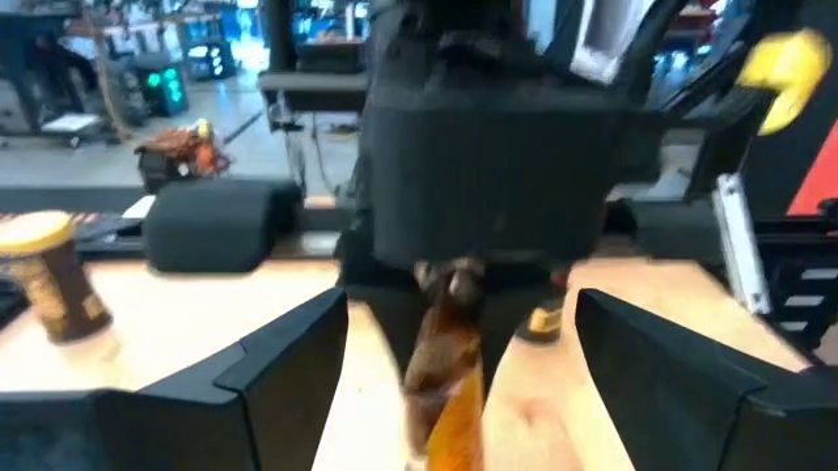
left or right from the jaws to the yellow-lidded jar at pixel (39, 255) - Left
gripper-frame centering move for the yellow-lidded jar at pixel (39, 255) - 12.4 in left, 2.8 in down
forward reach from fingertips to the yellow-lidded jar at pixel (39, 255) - 8.3 in
